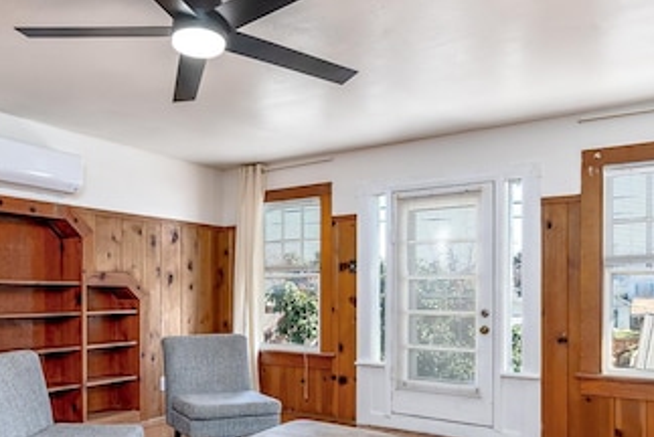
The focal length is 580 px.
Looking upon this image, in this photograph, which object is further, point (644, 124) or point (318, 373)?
point (318, 373)

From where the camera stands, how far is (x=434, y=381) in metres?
4.91

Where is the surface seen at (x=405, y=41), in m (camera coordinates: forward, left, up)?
(3.18, -0.37, 0.88)

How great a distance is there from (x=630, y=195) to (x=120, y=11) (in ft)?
11.7

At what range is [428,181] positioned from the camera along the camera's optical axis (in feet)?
16.6

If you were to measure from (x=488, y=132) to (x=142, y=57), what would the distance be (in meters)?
2.81

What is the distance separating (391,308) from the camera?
5079 millimetres

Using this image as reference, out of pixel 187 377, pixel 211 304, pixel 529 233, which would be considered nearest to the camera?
pixel 187 377

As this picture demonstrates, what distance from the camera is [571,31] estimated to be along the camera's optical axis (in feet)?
10.4

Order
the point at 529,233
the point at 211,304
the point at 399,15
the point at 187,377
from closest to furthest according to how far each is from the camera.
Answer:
the point at 399,15, the point at 187,377, the point at 529,233, the point at 211,304

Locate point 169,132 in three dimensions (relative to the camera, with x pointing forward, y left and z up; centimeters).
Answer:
(467, 129, 68)

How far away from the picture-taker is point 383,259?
522 cm

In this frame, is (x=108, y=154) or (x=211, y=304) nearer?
(x=108, y=154)

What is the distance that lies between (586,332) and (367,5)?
289 centimetres

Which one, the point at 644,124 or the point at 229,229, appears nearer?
the point at 644,124

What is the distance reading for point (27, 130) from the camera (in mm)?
4201

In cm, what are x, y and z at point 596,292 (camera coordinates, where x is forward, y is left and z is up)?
(435, -184, -55)

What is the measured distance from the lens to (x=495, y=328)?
15.3ft

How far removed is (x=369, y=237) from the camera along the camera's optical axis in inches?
208

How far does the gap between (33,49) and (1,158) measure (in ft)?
3.47

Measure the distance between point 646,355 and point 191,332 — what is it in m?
3.72

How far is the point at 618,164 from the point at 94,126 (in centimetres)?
380

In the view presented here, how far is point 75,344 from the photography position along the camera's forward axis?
4.29 metres
